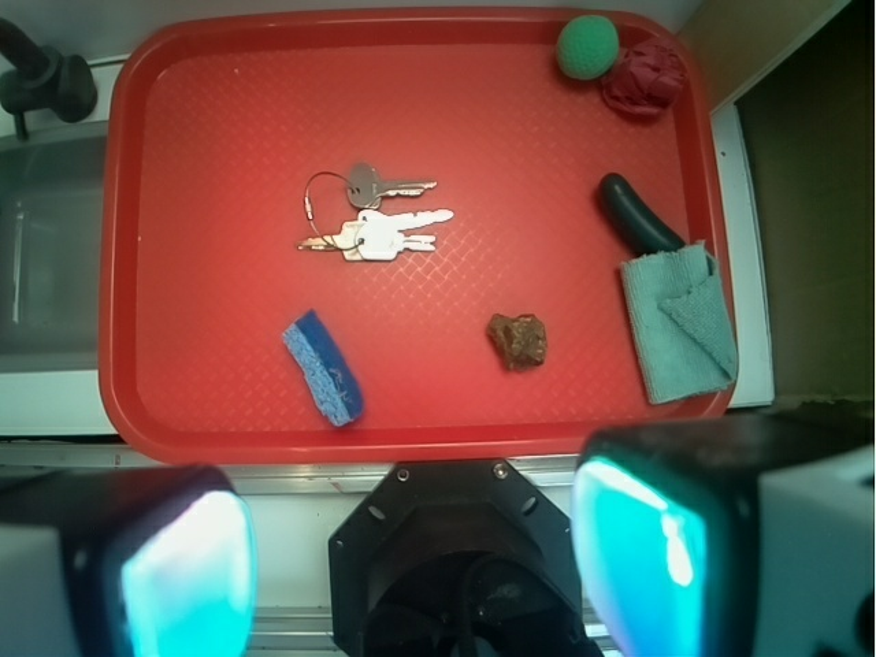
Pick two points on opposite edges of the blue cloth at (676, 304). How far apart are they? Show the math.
Real span ≈ 9.6 cm
Edges: (665, 252), (696, 394)
Span in the image = √((696 - 665)² + (394 - 252)²) = 145 px
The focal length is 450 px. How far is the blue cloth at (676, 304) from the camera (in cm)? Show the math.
Depth = focal length × real span / span in the image = 450 × 9.6 / 145 = 29.8 cm
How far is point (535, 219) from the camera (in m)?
0.31
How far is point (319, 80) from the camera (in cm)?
31.8
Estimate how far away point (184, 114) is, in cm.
31.4
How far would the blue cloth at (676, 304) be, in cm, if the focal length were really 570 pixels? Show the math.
Depth = focal length × real span / span in the image = 570 × 9.6 / 145 = 37.7 cm
